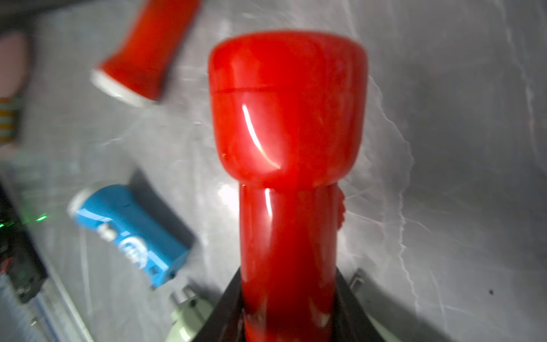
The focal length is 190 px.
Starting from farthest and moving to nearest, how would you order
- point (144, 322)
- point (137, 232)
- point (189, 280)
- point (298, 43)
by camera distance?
point (144, 322) > point (189, 280) > point (137, 232) > point (298, 43)

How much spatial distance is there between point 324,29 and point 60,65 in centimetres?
35.4

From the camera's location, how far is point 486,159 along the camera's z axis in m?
0.130

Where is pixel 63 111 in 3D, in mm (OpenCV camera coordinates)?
(-299, -69, 261)

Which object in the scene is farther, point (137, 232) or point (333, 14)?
point (137, 232)

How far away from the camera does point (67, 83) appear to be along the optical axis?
0.258 meters

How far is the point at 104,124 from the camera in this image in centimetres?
23.9

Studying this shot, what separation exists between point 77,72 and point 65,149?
98 millimetres

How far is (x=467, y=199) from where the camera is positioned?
0.134 m

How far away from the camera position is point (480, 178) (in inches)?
5.18

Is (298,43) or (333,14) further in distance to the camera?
(333,14)

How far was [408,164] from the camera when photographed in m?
0.144

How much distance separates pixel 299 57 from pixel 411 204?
5.60 inches

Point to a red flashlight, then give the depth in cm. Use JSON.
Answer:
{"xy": [287, 118], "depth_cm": 5.1}

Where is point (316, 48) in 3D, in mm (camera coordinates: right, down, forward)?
(9, -28, 50)

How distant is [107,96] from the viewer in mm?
236

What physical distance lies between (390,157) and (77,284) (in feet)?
1.346

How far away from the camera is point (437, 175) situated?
0.139m
